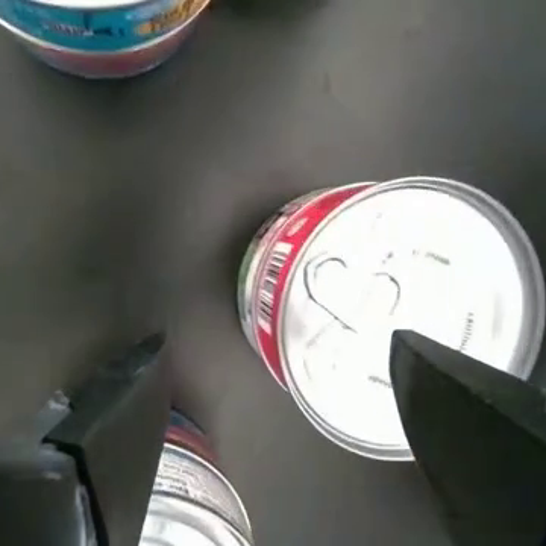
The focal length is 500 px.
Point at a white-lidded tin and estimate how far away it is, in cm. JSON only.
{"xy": [398, 255], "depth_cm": 14.8}
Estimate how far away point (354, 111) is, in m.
0.204
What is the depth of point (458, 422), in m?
0.079
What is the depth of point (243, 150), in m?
0.198
